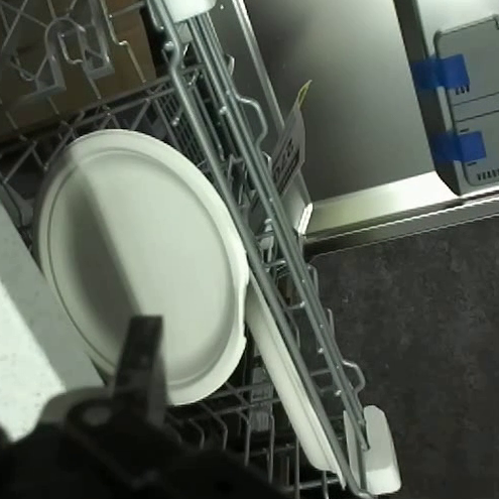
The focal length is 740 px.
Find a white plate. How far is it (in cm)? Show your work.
Position in the image: (142, 254)
Opposite edges: (79, 139), (217, 388)
Size in pixels = sqrt((217 - 79)^2 + (388 - 139)^2) = 285 px
Actual size ≈ 17.4 cm
Distance = focal length * actual size / size in pixels = 740 * 17.4 / 285 = 45.2 cm
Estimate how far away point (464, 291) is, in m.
1.247
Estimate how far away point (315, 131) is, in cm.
94.4
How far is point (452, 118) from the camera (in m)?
0.874
